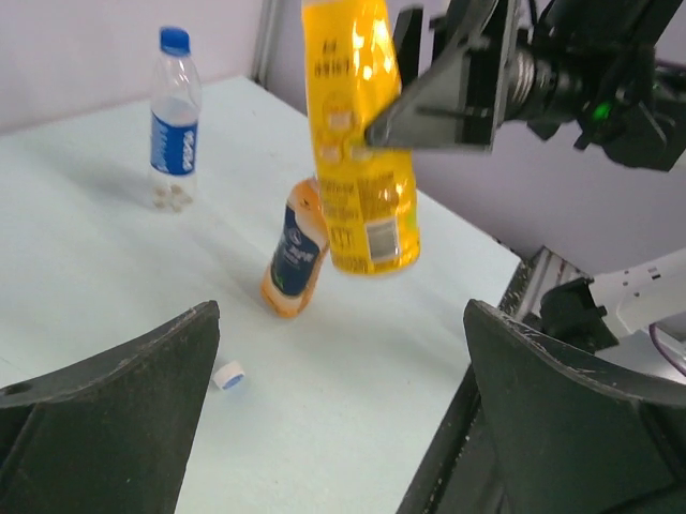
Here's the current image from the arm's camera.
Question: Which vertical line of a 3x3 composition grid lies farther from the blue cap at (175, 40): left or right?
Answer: right

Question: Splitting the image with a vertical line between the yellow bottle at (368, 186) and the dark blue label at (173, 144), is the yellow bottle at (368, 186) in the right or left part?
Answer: right

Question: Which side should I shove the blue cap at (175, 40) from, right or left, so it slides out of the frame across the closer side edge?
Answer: right

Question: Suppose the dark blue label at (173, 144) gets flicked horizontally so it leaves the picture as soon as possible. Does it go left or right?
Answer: left

